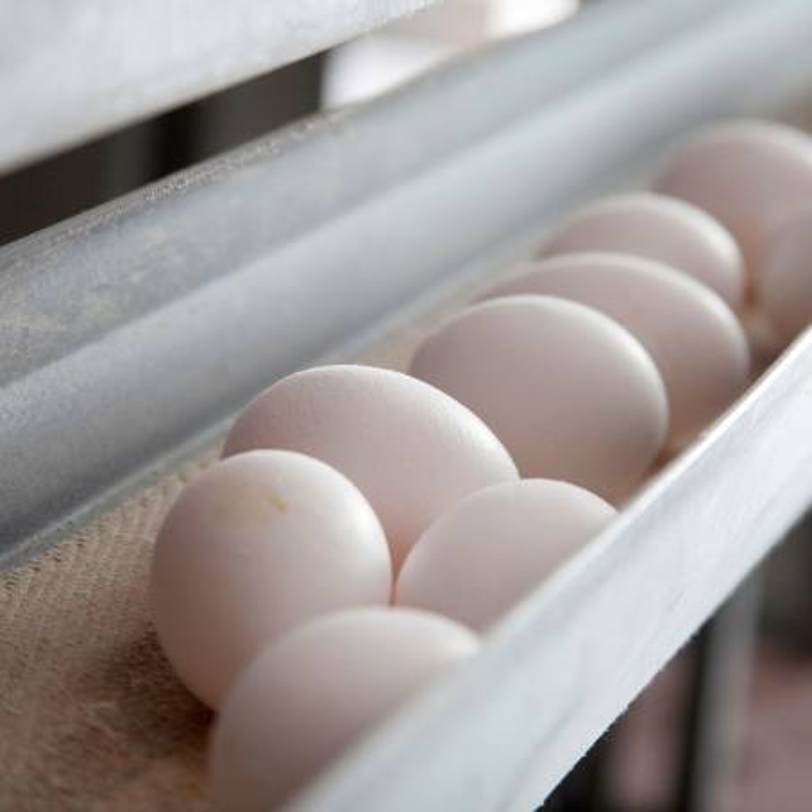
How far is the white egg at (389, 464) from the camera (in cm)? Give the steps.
Opposite edges: (225, 446), (517, 475)
Actual size: about 5.7 cm
Size in the image = sqrt((517 - 225)^2 + (475 - 446)^2) = 293 px
Focal length: about 2300 px
Depth = focal length * actual size / size in the image = 2300 * 5.7 / 293 = 44.7 cm
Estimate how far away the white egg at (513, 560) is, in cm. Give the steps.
Opposite edges: (421, 609), (568, 483)
Actual size: about 3.5 cm
Size in the image = sqrt((568 - 421)^2 + (609 - 483)^2) = 194 px
Depth = focal length * actual size / size in the image = 2300 * 3.5 / 194 = 41.5 cm
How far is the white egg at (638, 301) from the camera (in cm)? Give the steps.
Opposite edges: (540, 260), (722, 411)
Actual size: about 5.7 cm
Size in the image = sqrt((722 - 540)^2 + (411 - 260)^2) = 236 px
Depth = focal length * actual size / size in the image = 2300 * 5.7 / 236 = 55.6 cm
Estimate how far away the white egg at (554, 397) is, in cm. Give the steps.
Opposite edges: (452, 317), (637, 487)
Actual size: about 5.5 cm
Size in the image = sqrt((637 - 452)^2 + (487 - 317)^2) = 251 px
Depth = focal length * actual size / size in the image = 2300 * 5.5 / 251 = 50.4 cm
